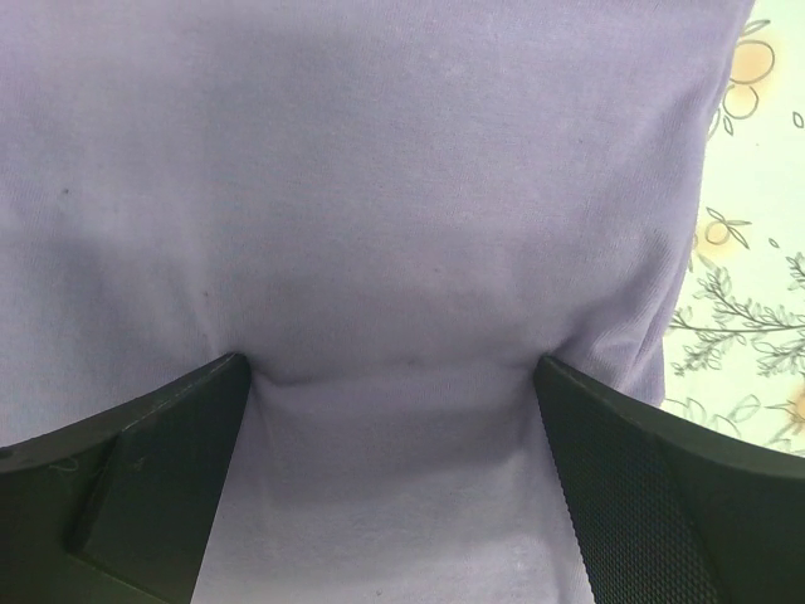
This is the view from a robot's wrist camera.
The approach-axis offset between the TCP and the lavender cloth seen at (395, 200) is 2.7 cm.
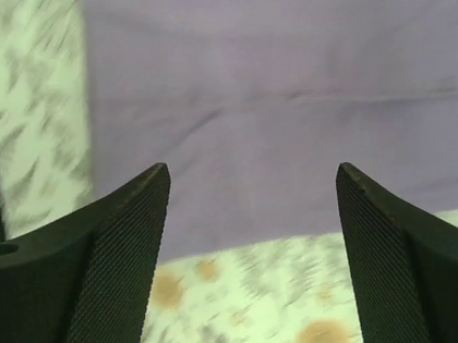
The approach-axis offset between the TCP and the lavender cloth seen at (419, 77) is 18.9 cm.
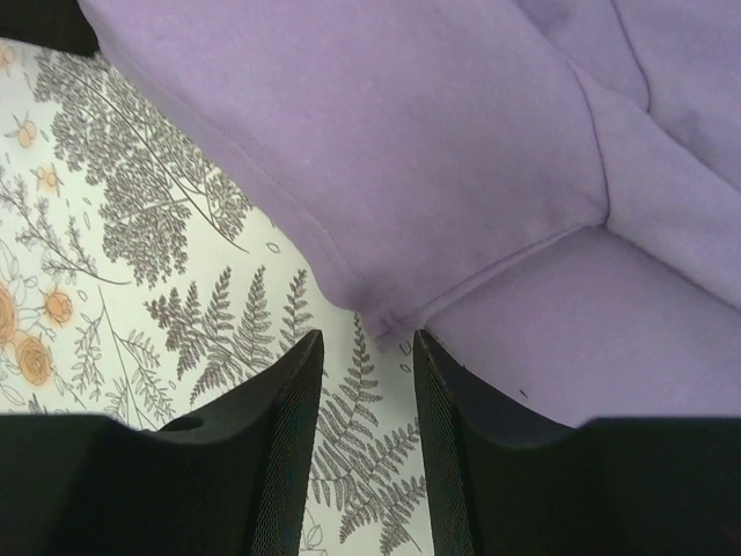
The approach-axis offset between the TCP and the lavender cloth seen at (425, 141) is 4.8 cm.
